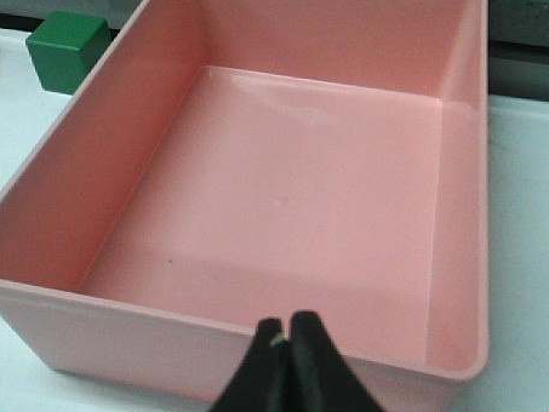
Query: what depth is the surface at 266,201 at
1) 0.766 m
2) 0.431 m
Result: 2) 0.431 m
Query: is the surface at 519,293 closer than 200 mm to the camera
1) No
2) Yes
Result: 1) No
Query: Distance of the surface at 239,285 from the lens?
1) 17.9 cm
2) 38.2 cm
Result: 2) 38.2 cm
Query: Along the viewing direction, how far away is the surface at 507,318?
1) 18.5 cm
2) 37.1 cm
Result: 2) 37.1 cm
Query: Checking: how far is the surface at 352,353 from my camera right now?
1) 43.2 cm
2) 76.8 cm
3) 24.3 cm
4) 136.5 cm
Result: 3) 24.3 cm
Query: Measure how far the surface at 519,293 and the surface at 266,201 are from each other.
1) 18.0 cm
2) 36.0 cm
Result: 1) 18.0 cm
